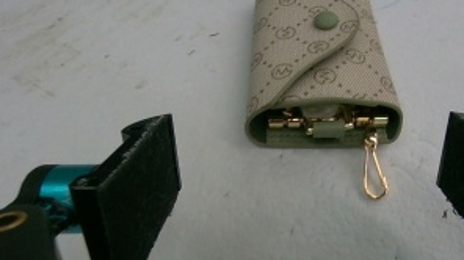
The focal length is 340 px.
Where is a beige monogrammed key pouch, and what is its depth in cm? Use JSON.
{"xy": [322, 102], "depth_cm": 12.6}
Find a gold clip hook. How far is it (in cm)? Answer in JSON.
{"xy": [370, 140], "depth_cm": 13.8}
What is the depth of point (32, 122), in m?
0.15
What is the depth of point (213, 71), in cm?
17.0
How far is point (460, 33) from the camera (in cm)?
18.8
